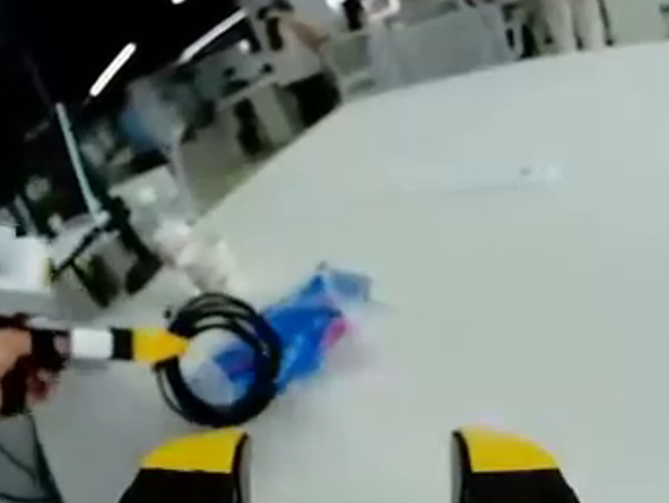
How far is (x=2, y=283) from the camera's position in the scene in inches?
9.34

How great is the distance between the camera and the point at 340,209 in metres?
0.616

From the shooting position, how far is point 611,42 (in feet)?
7.168

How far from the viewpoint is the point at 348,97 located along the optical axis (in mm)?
3130

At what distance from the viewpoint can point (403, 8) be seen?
3.203 meters

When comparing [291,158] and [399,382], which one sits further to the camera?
[291,158]

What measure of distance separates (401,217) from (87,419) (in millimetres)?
496

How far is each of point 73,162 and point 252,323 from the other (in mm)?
602

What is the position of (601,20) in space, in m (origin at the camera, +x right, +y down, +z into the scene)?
(1.845, -1.594, 2.114)

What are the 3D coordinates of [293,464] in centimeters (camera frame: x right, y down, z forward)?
(-3.1, 16.0, 28.3)

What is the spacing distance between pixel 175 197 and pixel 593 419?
1981 millimetres

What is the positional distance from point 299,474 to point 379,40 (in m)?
1.236

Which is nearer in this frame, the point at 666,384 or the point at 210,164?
the point at 666,384

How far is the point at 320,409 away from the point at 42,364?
0.731 feet

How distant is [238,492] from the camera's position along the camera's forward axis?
7.6 cm

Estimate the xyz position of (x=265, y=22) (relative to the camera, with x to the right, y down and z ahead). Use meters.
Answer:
(-0.596, -1.964, 3.163)

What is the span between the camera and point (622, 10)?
78.83 inches

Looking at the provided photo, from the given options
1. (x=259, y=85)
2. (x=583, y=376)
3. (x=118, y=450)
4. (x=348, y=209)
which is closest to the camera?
(x=583, y=376)

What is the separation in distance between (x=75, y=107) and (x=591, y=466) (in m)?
5.671

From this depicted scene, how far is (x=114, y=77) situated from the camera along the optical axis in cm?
433.0

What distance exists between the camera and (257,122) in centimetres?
452.4

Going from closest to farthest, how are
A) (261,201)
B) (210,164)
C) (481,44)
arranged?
(261,201) → (481,44) → (210,164)

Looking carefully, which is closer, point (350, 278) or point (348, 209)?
point (350, 278)
